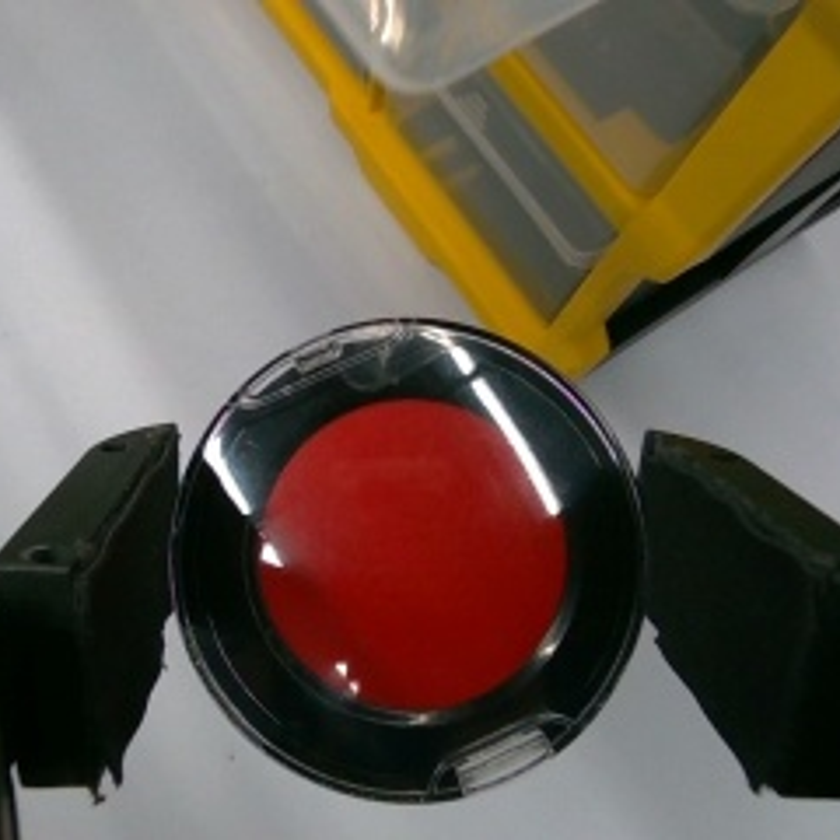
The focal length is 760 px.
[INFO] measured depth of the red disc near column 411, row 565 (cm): 8.2
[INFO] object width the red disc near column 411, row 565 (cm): 3.3
